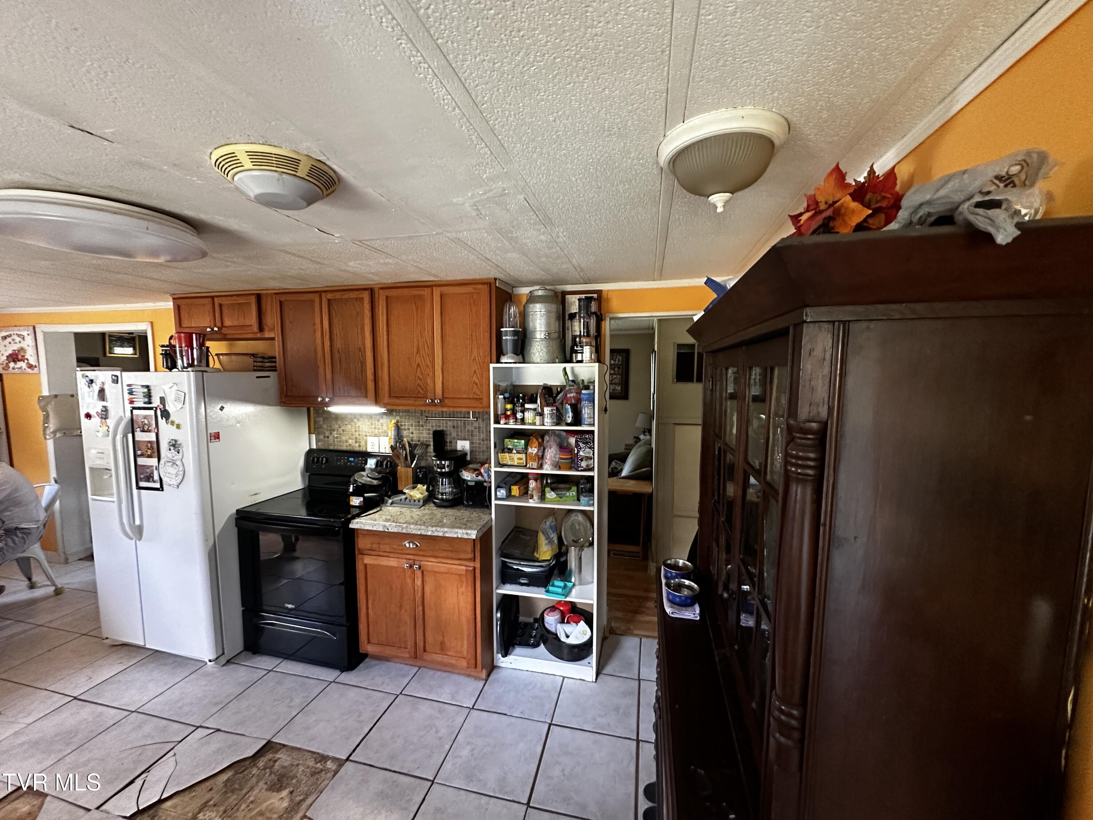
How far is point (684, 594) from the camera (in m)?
1.605
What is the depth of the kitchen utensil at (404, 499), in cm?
295.2
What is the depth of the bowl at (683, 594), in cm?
162.9
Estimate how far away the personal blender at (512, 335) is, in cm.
264.6
